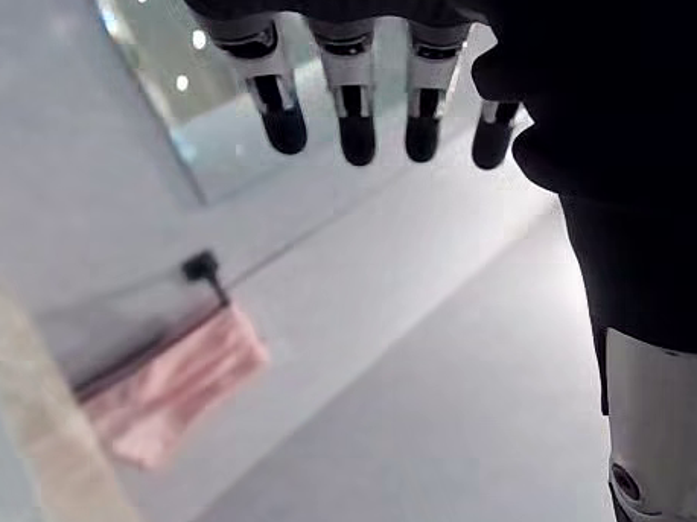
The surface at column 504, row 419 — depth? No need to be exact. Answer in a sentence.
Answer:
The camera is 127 cm from the surface at column 504, row 419.
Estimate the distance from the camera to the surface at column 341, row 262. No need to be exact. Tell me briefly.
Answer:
Roughly 108 cm.
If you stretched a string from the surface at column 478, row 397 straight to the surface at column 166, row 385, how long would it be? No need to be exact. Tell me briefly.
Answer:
Estimated: 86 cm.
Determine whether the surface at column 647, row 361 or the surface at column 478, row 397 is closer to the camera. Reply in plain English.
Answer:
The surface at column 647, row 361, by the look of it.
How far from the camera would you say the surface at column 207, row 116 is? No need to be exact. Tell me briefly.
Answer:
64 cm, roughly.
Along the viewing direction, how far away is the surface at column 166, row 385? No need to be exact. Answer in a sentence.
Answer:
The surface at column 166, row 385 sits about 86 cm away.
